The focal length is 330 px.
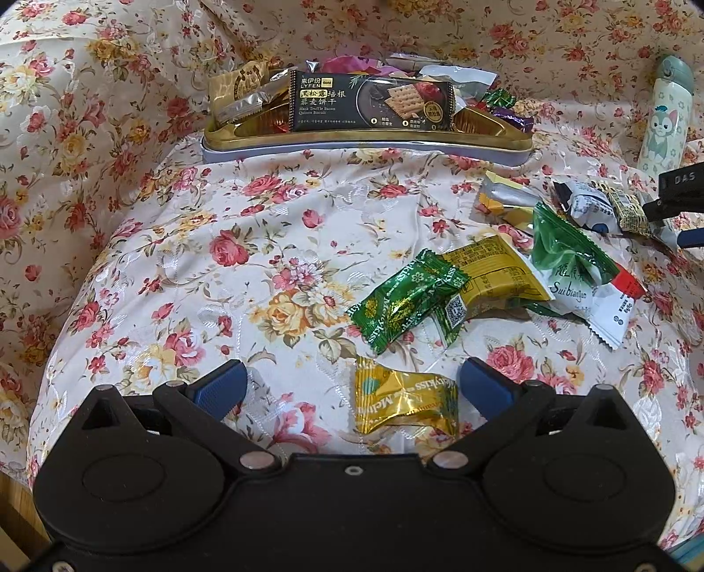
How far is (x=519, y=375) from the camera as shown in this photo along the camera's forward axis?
5.72 inches

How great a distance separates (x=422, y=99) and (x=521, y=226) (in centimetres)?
12.8

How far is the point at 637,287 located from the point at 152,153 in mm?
439

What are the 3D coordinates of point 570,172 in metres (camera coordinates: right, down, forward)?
(0.212, -0.113, 0.259)

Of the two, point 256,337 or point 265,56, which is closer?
point 256,337

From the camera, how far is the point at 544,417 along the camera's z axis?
0.250 ft

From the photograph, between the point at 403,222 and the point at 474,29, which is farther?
the point at 474,29

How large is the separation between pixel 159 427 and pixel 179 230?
0.557 feet

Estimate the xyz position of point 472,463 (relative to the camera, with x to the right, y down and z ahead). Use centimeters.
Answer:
(2.4, 3.6, 5.7)

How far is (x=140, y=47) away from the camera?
0.186 m

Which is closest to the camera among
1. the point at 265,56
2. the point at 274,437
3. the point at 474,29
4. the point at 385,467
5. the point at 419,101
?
the point at 385,467

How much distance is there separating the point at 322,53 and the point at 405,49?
105 mm

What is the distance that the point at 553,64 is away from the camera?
0.958 ft

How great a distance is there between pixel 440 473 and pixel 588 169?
34.5 cm

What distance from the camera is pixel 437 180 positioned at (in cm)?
23.8

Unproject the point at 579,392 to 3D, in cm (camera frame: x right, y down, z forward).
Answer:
(11.8, 5.5, 13.6)

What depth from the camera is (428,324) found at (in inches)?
6.45

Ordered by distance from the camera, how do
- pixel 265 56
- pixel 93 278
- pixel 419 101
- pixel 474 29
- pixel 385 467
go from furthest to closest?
pixel 265 56, pixel 474 29, pixel 419 101, pixel 93 278, pixel 385 467

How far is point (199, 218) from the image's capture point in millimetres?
218

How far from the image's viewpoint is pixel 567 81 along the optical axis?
0.309 metres

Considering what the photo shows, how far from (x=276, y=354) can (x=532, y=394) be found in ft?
0.377

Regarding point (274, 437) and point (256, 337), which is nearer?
point (274, 437)

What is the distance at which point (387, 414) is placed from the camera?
0.122m
